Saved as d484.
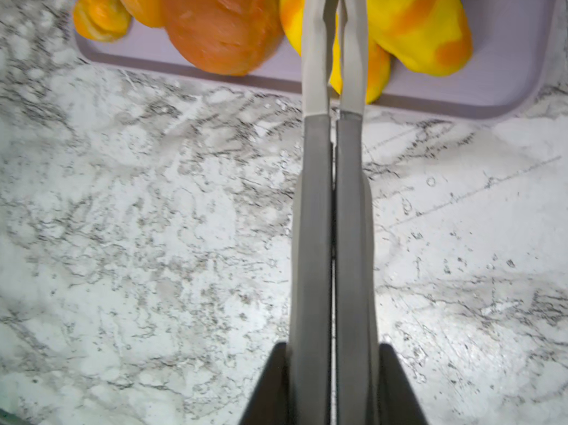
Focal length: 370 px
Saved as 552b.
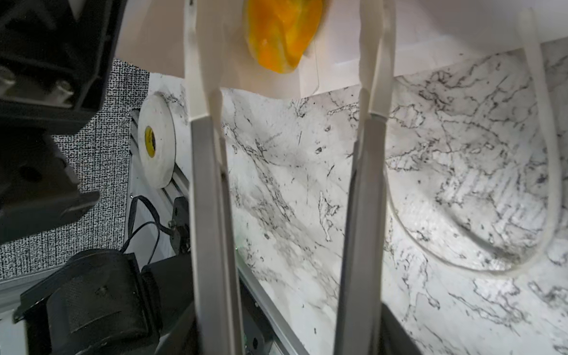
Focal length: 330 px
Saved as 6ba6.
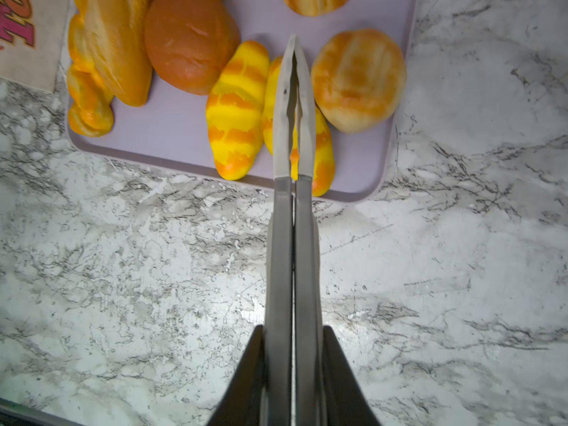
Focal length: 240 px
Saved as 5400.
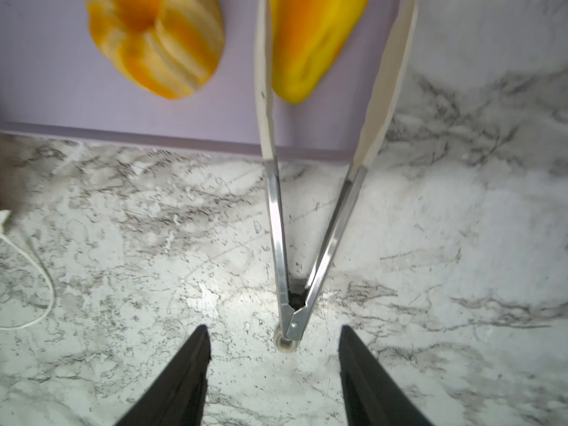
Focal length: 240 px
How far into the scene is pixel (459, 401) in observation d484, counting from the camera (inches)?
9.5 inches.
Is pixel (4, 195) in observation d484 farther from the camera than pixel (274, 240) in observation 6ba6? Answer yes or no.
Yes.
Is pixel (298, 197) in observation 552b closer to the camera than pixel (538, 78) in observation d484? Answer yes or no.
No.
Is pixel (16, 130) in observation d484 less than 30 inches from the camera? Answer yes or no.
Yes.
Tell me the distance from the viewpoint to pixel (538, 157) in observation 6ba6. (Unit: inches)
7.7 inches.
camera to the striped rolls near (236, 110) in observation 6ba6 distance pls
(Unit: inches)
8.6 inches.
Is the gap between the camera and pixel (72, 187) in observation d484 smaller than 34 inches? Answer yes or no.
Yes.
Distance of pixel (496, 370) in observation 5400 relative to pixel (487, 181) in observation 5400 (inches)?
5.6 inches.
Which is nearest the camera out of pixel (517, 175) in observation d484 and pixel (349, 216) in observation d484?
Pixel (349, 216) in observation d484.
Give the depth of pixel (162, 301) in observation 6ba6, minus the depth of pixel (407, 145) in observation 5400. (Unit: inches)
4.9 inches.
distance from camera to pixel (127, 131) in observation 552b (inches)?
21.8 inches.
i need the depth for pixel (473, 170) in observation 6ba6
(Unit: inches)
8.2 inches.
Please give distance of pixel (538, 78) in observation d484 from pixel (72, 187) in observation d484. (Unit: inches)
15.8 inches.
